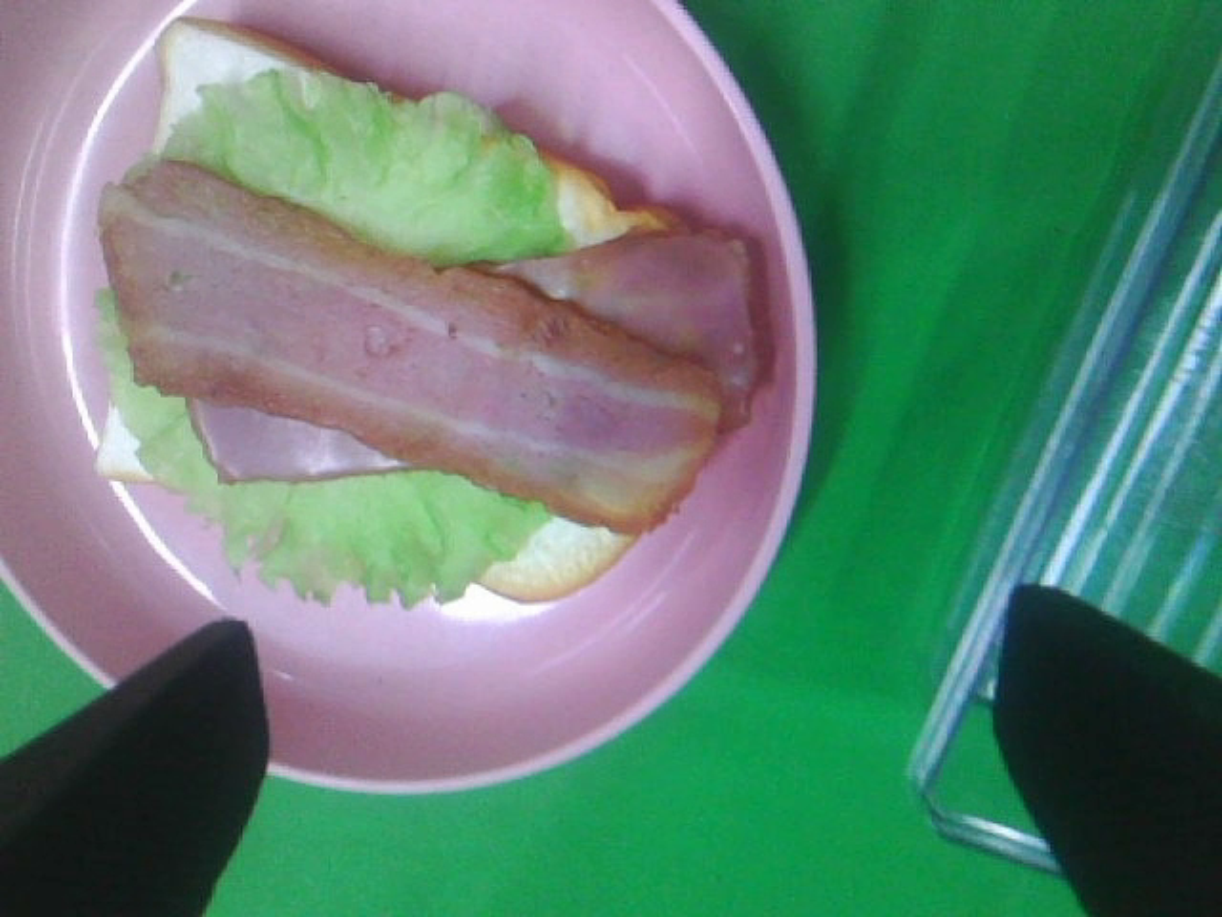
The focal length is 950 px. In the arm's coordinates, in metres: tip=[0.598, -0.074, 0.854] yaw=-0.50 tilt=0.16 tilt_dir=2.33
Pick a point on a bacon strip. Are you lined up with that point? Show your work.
Bacon strip: at (256, 306)
Going straight down, the gripper lands at: (663, 457)
Offset right in the picture ≈ -0.085 m
Offset up in the picture ≈ 0.028 m
Picture right, in the arm's axes = (cos(yaw), sin(yaw)) = (cos(-0.50), sin(-0.50)) = (0.878, -0.479)
Picture up, in the arm's axes = (-sin(yaw), cos(yaw)) = (0.479, 0.878)
Move = offset right × picture right + offset up × picture up = -0.085 × (0.878, -0.479) + 0.028 × (0.479, 0.878) = (-0.061, 0.065) m
Goal = tip + move = (0.598, -0.074) + (-0.061, 0.065) = (0.537, -0.009) m
Length of the move = √((-0.061)² + 0.065²) = 0.089 m
Lined up (within 0.02 m)? 0.089 ≥ 0.02, so no
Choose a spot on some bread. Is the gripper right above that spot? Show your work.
Bread: at (566, 554)
Going straight down, the gripper lands at: (663, 457)
Offset right in the picture ≈ -0.021 m
Offset up in the picture ≈ -0.025 m
Picture right, in the arm's axes = (cos(yaw), sin(yaw)) = (cos(-0.50), sin(-0.50)) = (0.878, -0.479)
Picture up, in the arm's axes = (-sin(yaw), cos(yaw)) = (0.479, 0.878)
Move = offset right × picture right + offset up × picture up = -0.021 × (0.878, -0.479) + (-0.025) × (0.479, 0.878) = (-0.030, -0.012) m
Goal = tip + move = (0.598, -0.074) + (-0.030, -0.012) = (0.568, -0.086) m
Length of the move = √((-0.030)² + (-0.012)²) = 0.032 m
Lined up (within 0.02 m)? 0.032 ≥ 0.02, so no
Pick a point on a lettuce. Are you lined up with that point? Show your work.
Lettuce: at (430, 180)
Going straight down, the gripper lands at: (663, 457)
Offset right in the picture ≈ -0.050 m
Offset up in the picture ≈ 0.054 m
Picture right, in the arm's axes = (cos(yaw), sin(yaw)) = (cos(-0.50), sin(-0.50)) = (0.878, -0.479)
Picture up, in the arm's axes = (-sin(yaw), cos(yaw)) = (0.479, 0.878)
Move = offset right × picture right + offset up × picture up = -0.050 × (0.878, -0.479) + 0.054 × (0.479, 0.878) = (-0.018, 0.071) m
Goal = tip + move = (0.598, -0.074) + (-0.018, 0.071) = (0.580, -0.003) m
Length of the move = √((-0.018)² + 0.071²) = 0.073 m
Lined up (within 0.02 m)? 0.073 ≥ 0.02, so no
